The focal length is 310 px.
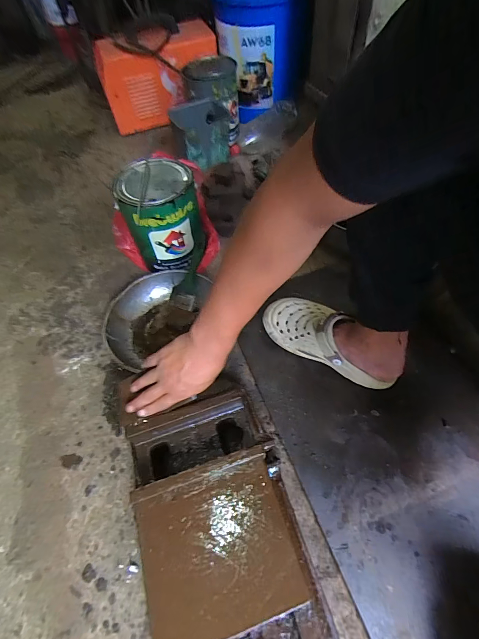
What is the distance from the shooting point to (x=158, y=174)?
26.37 inches

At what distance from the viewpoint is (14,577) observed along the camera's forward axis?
0.469 m

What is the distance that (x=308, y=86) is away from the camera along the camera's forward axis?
2.922ft

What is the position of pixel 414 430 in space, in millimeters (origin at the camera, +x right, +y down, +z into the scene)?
(302, 192, 535)

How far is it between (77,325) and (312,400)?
0.547 metres

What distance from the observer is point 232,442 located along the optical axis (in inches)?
21.47

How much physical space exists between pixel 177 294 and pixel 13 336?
1.311 feet

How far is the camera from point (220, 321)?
1.176ft

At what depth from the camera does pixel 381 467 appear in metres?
0.506

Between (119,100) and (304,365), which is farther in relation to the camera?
(119,100)

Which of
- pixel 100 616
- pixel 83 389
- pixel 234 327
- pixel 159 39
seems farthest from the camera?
pixel 159 39

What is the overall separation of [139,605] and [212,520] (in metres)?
0.199

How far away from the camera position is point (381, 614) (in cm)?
41.3

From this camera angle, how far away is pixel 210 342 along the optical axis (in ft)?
1.251

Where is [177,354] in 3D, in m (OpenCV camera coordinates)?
(-0.084, 0.047, 0.415)

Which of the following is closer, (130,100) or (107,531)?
(107,531)

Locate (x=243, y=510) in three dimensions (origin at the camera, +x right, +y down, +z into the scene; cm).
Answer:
(0.5, 24.0, 38.8)

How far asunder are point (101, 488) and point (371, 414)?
1.592ft

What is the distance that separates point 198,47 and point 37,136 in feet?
2.502

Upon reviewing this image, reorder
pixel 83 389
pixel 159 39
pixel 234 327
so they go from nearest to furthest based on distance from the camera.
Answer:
pixel 234 327 → pixel 83 389 → pixel 159 39

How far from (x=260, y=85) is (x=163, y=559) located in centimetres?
135.0

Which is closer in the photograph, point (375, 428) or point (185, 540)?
point (185, 540)

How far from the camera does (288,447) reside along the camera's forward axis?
1.726ft
